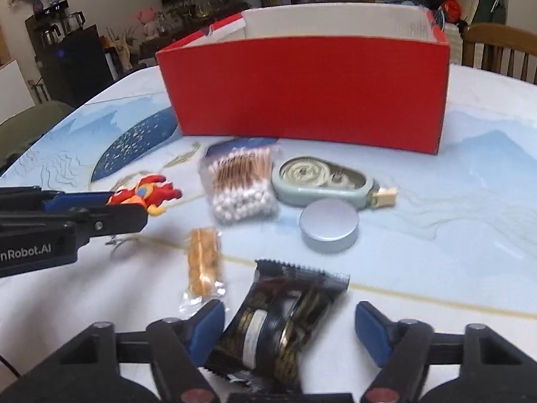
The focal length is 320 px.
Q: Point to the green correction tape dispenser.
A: 323,183
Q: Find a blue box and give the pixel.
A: Not in this picture.
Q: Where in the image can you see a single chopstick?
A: Not visible.
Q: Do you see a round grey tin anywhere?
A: Yes.
